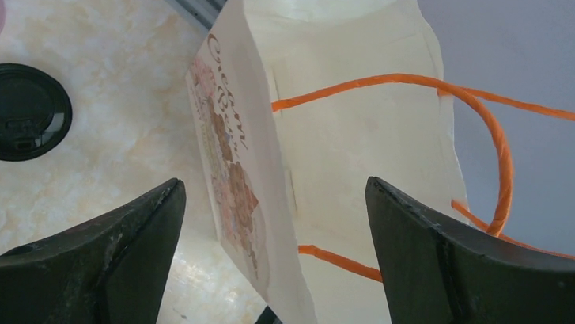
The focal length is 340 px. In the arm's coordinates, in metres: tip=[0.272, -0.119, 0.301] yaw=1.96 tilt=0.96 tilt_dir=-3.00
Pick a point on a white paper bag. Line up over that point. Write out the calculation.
White paper bag: pixel (273, 191)
Going straight down, the gripper lands at: (201, 163)
Error right in the picture ≈ 0.016 m
Error up in the picture ≈ -0.009 m
Picture right, in the arm's axes = (cos(yaw), sin(yaw)) = (cos(1.96), sin(1.96)) = (-0.379, 0.925)
Picture up, in the arm's axes = (-sin(yaw), cos(yaw)) = (-0.925, -0.379)
Move = error right * picture right + error up * picture up = 0.016 * (-0.379, 0.925) + (-0.009) * (-0.925, -0.379) = (0.002, 0.018) m
New position = tip + move = (0.272, -0.119) + (0.002, 0.018) = (0.274, -0.101) m
Length of the move = sqrt(0.002^2 + 0.018^2) = 0.018 m
Lined up before moving (within 0.02 m)? 0.018 < 0.02, so yes
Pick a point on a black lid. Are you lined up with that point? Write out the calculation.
Black lid: pixel (12, 112)
Going straight down, the gripper lands at: (201, 163)
Error right in the picture ≈ -0.186 m
Error up in the picture ≈ 0.052 m
Picture right, in the arm's axes = (cos(yaw), sin(yaw)) = (cos(1.96), sin(1.96)) = (-0.379, 0.925)
Picture up, in the arm's axes = (-sin(yaw), cos(yaw)) = (-0.925, -0.379)
Move = error right * picture right + error up * picture up = -0.186 * (-0.379, 0.925) + 0.052 * (-0.925, -0.379) = (0.022, -0.192) m
New position = tip + move = (0.272, -0.119) + (0.022, -0.192) = (0.294, -0.311) m
Length of the move = sqrt(0.022^2 + (-0.192)^2) = 0.193 m
Lined up (within 0.02 m)? 0.193 >= 0.02, so no
